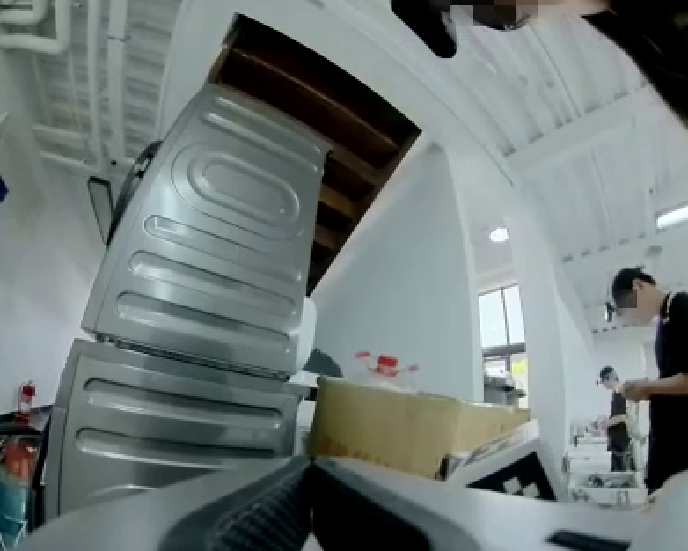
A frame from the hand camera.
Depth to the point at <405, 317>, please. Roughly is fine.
1.4 m
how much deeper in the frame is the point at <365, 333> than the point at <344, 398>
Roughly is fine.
0.8 m
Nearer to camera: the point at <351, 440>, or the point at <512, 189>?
the point at <351, 440>
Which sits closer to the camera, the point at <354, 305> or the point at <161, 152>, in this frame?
the point at <161, 152>
